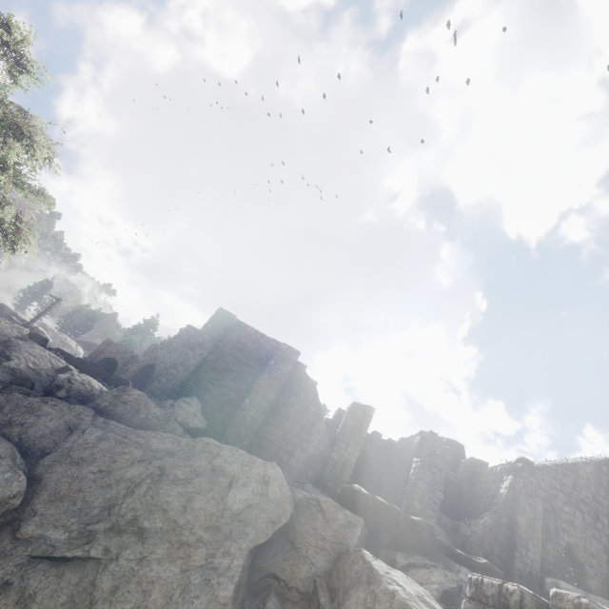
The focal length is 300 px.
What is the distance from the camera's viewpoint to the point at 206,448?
11.7 meters

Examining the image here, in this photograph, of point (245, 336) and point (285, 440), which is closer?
point (285, 440)

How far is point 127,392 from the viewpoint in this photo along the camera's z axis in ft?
46.8

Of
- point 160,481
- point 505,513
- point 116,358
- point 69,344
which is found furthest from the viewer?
point 69,344

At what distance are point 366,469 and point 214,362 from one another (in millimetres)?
12854

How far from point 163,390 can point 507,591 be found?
15.9 m

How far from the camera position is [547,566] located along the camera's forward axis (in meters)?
15.2

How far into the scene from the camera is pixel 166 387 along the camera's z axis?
16.4 meters

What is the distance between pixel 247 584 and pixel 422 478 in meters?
10.9

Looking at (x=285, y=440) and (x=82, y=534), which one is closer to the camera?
(x=82, y=534)

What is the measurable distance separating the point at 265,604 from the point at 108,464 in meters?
6.61

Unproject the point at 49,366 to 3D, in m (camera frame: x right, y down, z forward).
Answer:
(-13.83, 3.39, 16.55)

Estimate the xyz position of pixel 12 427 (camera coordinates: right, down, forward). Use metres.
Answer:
(-10.70, 4.52, 11.17)

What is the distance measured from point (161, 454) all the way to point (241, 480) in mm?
3187

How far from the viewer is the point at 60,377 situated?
46.4 feet

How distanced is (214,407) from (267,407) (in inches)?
112

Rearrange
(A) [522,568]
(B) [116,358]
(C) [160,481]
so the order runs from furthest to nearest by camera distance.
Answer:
(B) [116,358], (A) [522,568], (C) [160,481]

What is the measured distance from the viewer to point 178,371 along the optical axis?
1692 centimetres

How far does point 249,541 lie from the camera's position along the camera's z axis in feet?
29.7

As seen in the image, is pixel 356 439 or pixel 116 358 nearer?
pixel 356 439

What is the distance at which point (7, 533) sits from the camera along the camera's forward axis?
27.3ft

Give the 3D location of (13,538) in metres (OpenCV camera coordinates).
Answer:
(-7.85, 6.31, 8.22)

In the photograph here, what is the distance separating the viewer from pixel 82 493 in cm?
952
